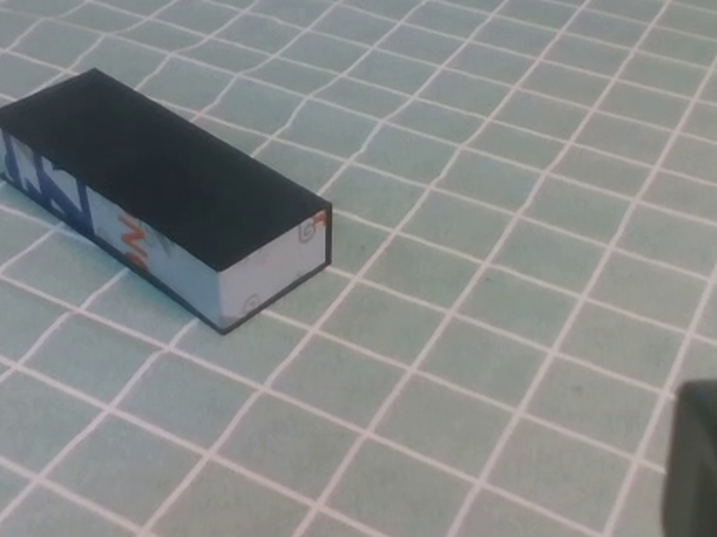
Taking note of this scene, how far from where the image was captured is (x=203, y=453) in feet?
1.247

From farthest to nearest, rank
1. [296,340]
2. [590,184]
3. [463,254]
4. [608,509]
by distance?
[590,184] → [463,254] → [296,340] → [608,509]

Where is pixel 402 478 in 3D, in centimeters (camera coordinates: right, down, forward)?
(1.6, 7.9, 37.4)

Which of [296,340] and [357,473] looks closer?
[357,473]

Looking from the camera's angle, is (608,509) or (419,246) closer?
(608,509)

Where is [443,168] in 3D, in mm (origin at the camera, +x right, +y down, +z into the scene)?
(45, -53, 529)

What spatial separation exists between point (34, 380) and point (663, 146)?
0.351 m

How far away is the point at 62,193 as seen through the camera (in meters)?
0.474

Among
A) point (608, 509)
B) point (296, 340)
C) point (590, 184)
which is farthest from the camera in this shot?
point (590, 184)

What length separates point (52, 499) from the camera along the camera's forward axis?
0.363 metres

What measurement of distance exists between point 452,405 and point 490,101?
23.9cm

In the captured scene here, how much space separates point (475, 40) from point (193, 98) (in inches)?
7.39

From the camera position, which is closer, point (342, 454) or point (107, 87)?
point (342, 454)

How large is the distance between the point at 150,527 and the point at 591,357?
0.638 feet

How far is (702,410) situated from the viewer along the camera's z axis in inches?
4.28

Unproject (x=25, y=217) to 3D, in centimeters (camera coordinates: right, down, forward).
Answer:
(-16.1, -2.5, 48.6)

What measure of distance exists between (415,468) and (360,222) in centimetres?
15.1

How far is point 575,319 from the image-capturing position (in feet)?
1.455

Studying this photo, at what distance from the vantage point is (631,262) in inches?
18.71

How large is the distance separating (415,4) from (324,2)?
0.062 meters

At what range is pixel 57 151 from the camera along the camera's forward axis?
0.469 meters

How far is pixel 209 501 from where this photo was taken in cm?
36.4

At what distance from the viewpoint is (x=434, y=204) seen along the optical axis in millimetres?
505
